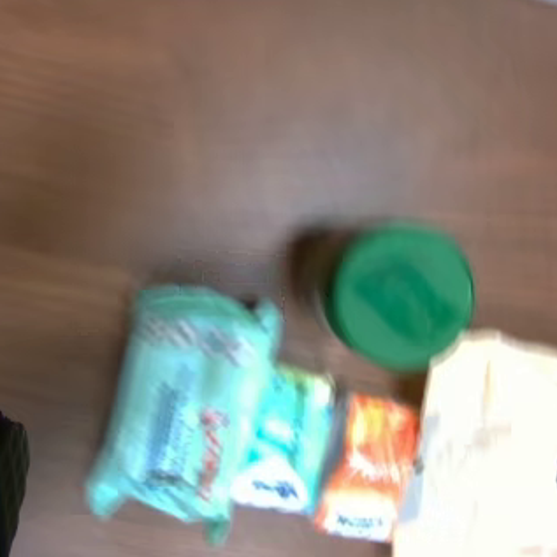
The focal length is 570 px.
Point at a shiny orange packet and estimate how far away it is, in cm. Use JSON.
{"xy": [359, 510], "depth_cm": 31.2}
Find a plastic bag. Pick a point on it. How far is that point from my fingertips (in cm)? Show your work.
Where the fingertips would meet: at (282, 444), depth ≈ 9.5 cm
Plastic bag: at (202, 339), depth ≈ 28.9 cm
Ahead = object depth − fingertip depth = 28.9 − 9.5 = 19.4 cm
Right of the fingertips ≈ -4.2 cm
Down from the fingertips ≈ 1.6 cm
Total distance = √(ahead² + right² + down²) = √(19.4² + (-4.2)² + 1.6²) = 19.9 cm
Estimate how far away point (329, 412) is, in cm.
31.0
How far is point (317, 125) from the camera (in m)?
0.331
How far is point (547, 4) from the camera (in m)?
0.357
